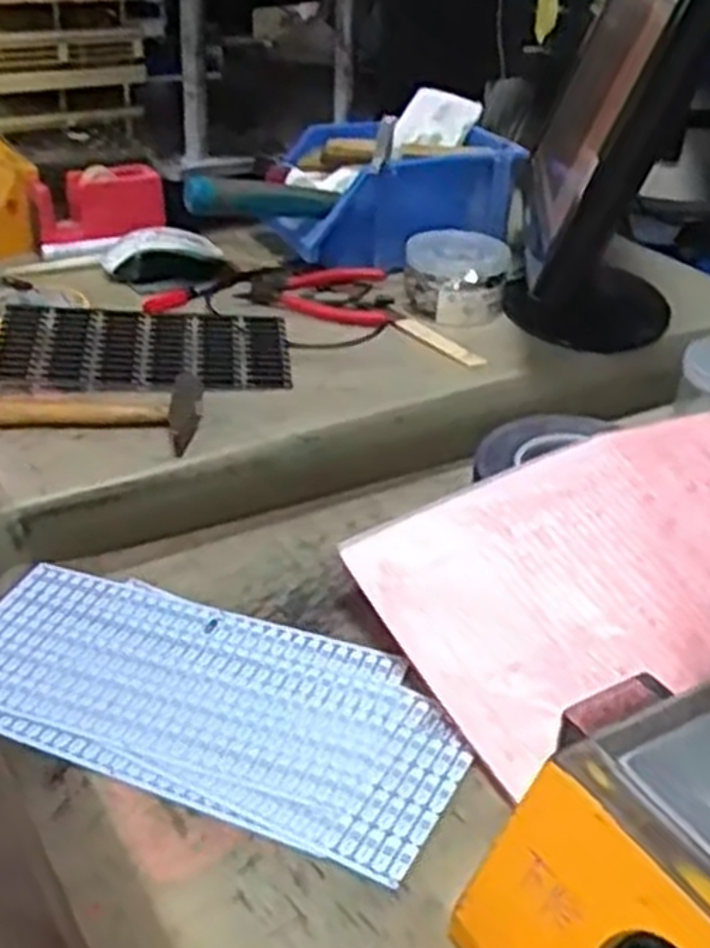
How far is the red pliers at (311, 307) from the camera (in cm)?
98.6
